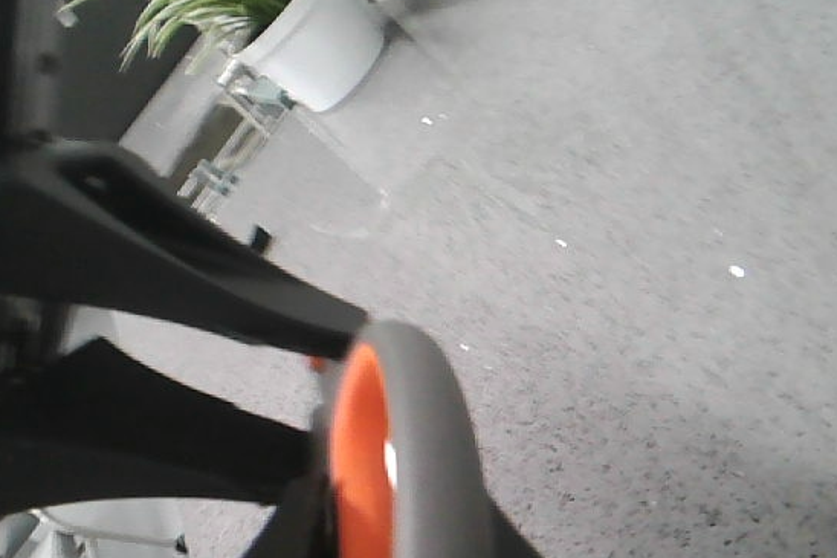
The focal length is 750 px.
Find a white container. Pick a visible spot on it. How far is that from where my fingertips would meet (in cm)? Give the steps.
Where the fingertips would meet: at (390, 529), depth ≈ 11.7 cm
White container: at (316, 51), depth ≈ 92.4 cm
Ahead = object depth - fingertip depth = 92.4 - 11.7 = 80.7 cm
Right of the fingertips ≈ -8.6 cm
Down from the fingertips ≈ -37.0 cm
Total distance = sqrt(ahead^2 + right^2 + down^2) = sqrt(80.7^2 + (-8.6)^2 + (-37.0)^2) = 89.2 cm
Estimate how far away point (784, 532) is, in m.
0.29
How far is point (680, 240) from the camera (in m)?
0.41
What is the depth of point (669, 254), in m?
0.41
